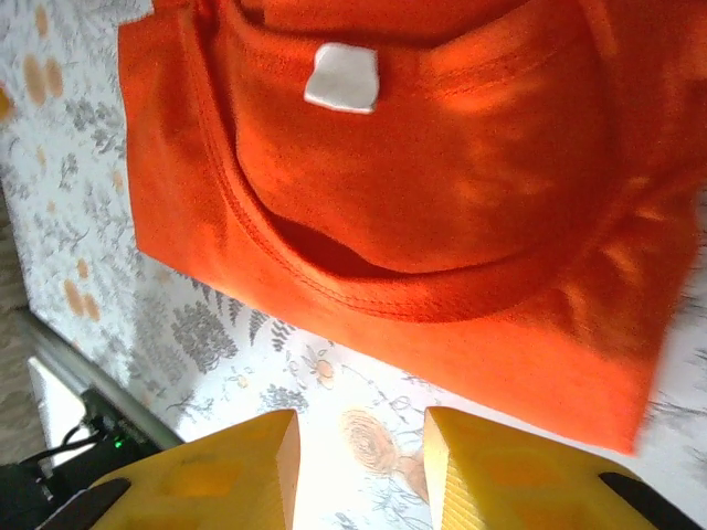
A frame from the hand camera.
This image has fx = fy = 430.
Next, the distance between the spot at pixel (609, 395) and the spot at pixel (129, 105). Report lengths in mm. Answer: roughly 229 millimeters
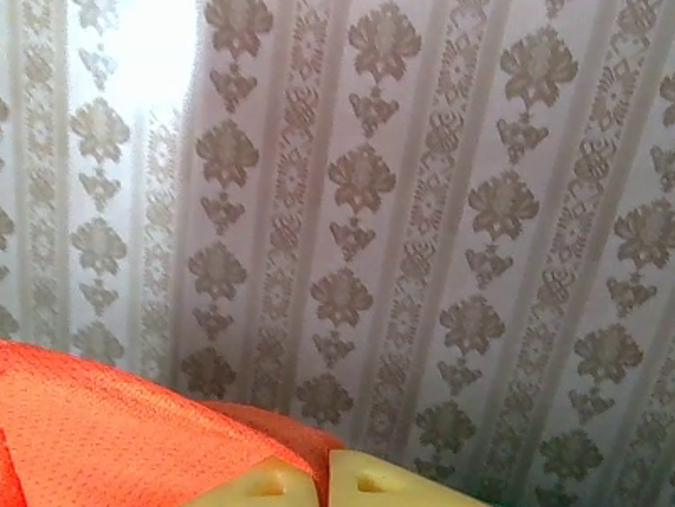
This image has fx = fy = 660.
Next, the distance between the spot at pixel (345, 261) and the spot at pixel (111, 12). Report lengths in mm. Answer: roughly 343 millimeters
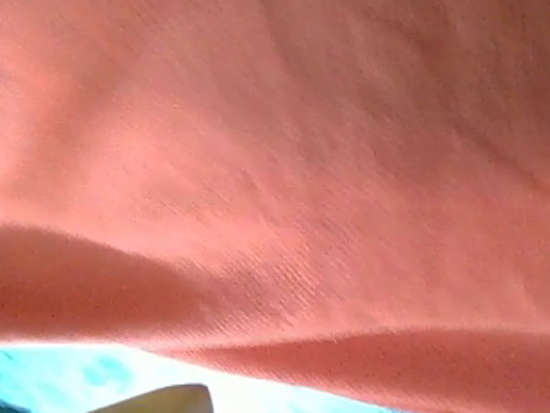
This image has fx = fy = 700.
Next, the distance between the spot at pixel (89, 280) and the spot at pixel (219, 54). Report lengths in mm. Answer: roughly 87 millimeters
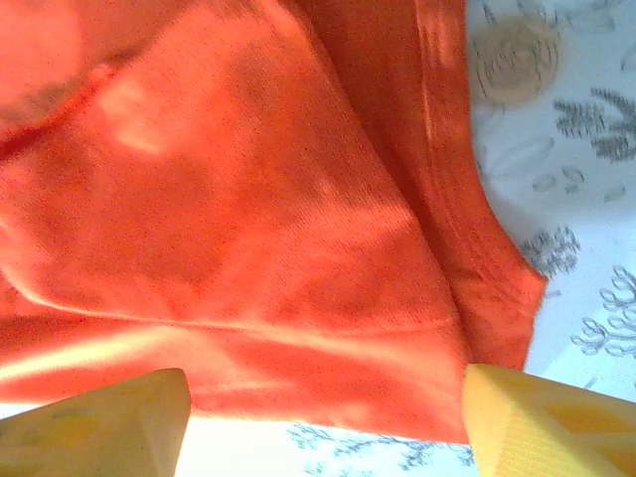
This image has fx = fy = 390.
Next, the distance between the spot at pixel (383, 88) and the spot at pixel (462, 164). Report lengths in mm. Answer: roughly 36 millimeters
